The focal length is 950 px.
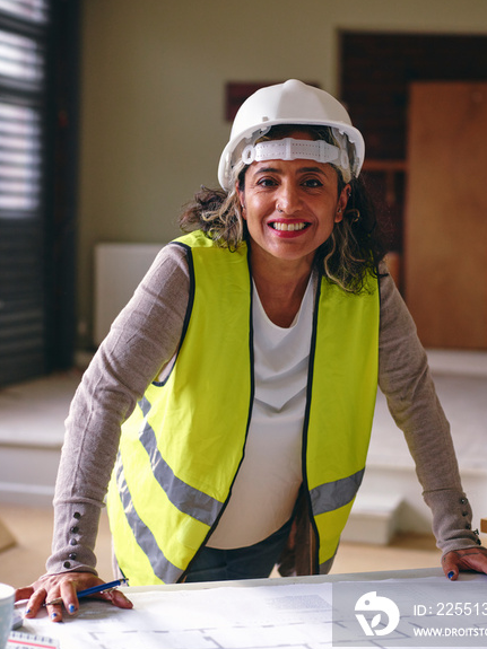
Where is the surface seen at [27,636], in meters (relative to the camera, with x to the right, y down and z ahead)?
(-0.25, 0.37, 1.13)

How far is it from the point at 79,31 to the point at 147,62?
477 mm

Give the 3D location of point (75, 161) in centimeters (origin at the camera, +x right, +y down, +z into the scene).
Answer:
(-110, -106, 621)

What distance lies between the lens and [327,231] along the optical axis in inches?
62.7

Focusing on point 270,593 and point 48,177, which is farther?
point 48,177

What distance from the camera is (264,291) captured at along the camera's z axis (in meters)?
1.64

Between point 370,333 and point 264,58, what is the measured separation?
4.84 m

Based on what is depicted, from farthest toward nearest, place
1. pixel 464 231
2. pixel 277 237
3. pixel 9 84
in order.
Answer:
pixel 464 231
pixel 9 84
pixel 277 237

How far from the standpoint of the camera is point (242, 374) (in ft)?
5.15

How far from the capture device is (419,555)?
3.55m

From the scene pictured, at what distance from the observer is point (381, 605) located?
1.26 meters

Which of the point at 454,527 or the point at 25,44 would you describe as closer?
the point at 454,527

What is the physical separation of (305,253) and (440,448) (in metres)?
0.40

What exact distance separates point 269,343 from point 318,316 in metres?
0.10

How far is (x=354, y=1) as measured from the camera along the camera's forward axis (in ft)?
19.9

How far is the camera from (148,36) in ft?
20.5

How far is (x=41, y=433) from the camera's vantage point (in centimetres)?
421

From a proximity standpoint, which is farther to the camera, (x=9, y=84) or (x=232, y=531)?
(x=9, y=84)

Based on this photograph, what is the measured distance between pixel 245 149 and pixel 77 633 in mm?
840

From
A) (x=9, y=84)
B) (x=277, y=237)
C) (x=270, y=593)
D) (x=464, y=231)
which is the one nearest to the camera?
(x=270, y=593)

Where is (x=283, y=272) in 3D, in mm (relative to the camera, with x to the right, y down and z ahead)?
(68, -90, 1641)

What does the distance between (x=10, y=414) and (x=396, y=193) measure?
13.8ft

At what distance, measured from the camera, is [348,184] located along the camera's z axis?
1.69 meters
